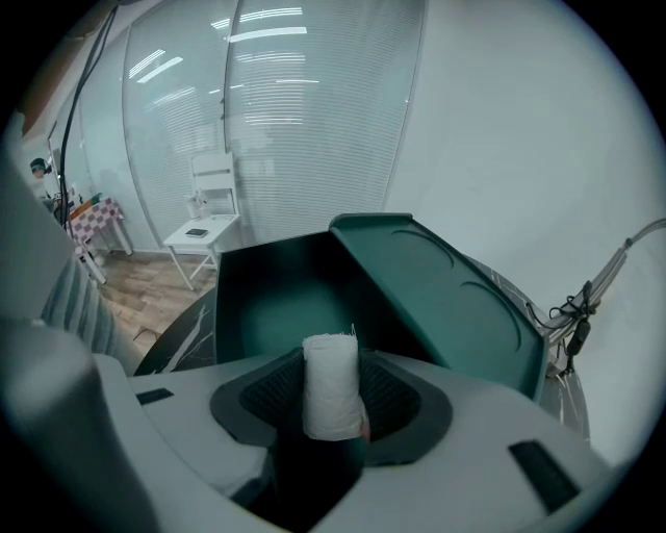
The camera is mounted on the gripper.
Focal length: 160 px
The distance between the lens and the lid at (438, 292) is 0.127 meters.
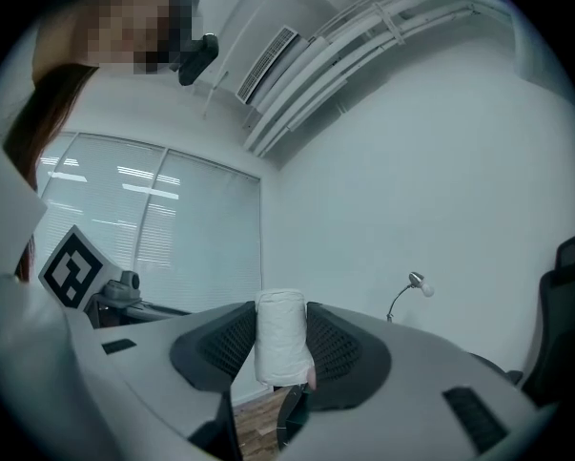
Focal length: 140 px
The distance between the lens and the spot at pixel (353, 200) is 1.061 meters.
